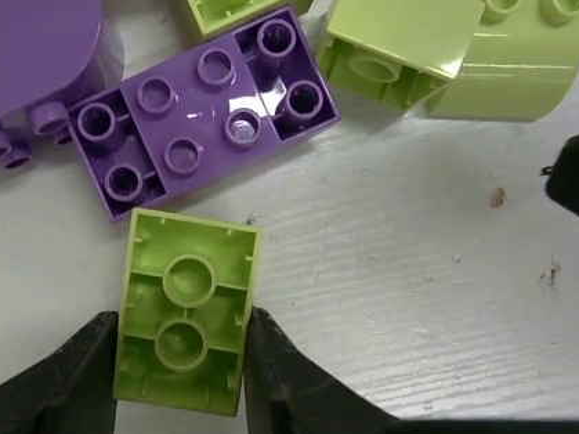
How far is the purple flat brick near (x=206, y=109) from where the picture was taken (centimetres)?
13
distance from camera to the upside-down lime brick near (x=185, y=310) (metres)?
0.13
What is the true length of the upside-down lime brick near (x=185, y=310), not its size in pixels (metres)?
0.05
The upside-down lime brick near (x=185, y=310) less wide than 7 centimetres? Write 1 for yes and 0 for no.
1
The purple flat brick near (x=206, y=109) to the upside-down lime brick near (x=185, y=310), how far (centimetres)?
5
